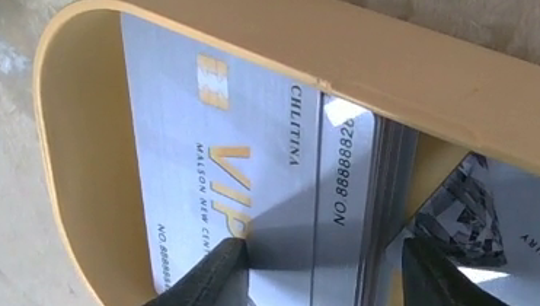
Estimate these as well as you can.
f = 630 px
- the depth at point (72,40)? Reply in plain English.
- Depth: 145 mm.
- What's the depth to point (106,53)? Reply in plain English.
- Roughly 156 mm.
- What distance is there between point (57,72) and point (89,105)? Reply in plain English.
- Roughly 14 mm.
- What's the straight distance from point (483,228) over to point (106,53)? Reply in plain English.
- Somewhere around 97 mm.
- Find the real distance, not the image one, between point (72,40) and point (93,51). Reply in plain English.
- Somewhere around 8 mm.
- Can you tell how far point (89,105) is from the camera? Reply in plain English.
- Close to 163 mm.
